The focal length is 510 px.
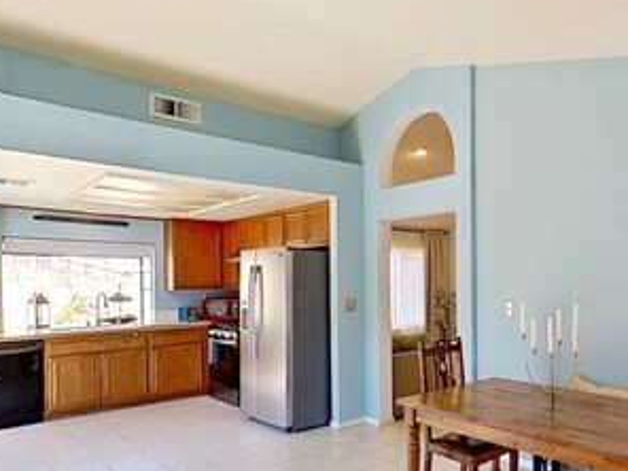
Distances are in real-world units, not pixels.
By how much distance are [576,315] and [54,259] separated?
18.7 feet

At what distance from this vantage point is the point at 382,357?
4796mm

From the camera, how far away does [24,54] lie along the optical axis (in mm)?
4378

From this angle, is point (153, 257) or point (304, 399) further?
point (153, 257)

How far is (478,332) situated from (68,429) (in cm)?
398

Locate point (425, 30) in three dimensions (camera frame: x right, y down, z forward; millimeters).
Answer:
(786, -1371, 3497)

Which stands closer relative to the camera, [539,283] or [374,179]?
[539,283]

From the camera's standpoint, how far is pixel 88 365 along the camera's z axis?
6010mm

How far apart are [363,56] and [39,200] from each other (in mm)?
3391

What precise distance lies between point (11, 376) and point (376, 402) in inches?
134

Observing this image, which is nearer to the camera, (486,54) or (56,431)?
(486,54)

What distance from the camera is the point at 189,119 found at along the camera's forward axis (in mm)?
4883

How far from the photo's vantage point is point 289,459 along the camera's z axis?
405cm

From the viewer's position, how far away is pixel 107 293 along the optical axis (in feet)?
22.6

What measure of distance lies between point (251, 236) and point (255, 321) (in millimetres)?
1528

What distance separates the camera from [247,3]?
11.8ft

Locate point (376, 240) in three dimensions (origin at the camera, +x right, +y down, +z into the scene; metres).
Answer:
(0.64, 0.06, 4.88)

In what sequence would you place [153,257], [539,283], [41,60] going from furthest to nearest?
[153,257], [41,60], [539,283]

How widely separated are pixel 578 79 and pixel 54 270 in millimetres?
5816

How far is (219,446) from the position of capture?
4.53 meters

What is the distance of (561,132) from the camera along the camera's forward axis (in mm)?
3242

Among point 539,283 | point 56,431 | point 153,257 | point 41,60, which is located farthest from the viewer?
point 153,257

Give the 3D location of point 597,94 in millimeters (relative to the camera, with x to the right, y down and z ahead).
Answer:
(1830, -931, 3032)
